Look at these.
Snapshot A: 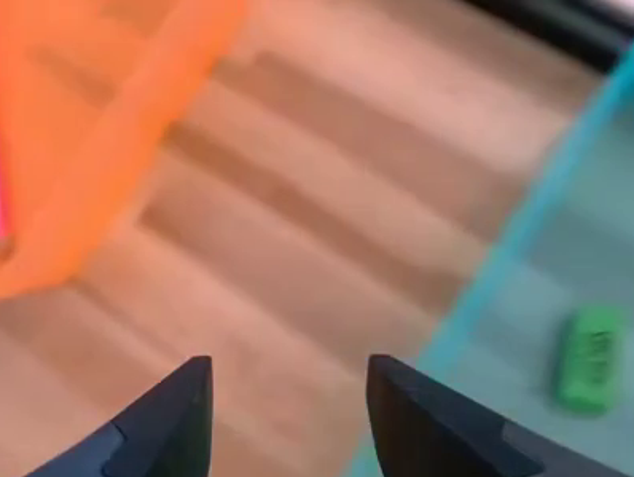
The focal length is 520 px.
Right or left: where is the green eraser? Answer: right
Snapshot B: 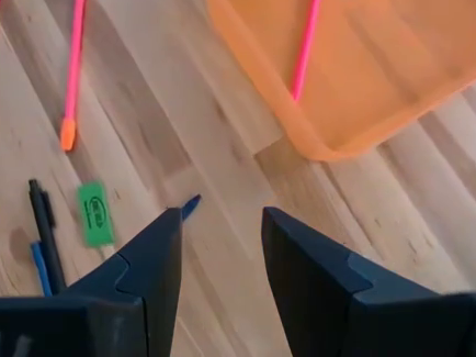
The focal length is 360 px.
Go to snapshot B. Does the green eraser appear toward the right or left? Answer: left
